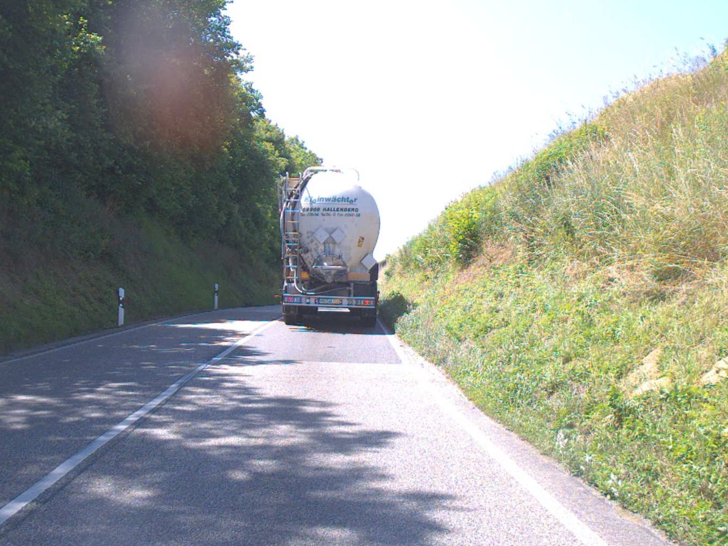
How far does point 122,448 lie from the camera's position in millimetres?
7033

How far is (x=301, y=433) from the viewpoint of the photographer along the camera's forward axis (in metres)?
7.88

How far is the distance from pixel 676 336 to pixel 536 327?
2.84m

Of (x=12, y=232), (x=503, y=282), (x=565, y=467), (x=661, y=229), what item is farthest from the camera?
(x=12, y=232)

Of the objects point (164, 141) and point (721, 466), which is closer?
point (721, 466)

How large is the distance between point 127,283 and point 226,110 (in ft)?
30.6

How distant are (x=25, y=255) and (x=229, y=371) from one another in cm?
980

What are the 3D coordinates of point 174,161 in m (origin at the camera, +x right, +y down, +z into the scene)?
(-8.33, -4.67, 37.84)

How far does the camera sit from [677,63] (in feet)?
48.5

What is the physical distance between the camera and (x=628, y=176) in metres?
11.6

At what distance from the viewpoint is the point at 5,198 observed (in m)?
21.2

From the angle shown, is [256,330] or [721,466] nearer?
[721,466]

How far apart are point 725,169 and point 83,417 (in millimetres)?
7681

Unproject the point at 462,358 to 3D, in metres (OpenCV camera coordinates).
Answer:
(1.29, 1.08, 11.56)

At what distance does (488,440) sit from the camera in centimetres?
769

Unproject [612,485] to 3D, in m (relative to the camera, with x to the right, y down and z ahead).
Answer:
(1.65, 1.34, 5.86)

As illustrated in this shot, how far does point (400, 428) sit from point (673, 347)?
8.66 feet

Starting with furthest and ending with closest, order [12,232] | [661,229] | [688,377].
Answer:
[12,232] → [661,229] → [688,377]

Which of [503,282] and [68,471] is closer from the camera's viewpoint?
[68,471]

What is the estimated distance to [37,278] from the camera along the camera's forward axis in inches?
803

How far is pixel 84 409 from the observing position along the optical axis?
8.76 metres

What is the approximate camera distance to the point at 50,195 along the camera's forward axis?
23.6 meters

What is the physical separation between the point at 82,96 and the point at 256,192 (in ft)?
85.7
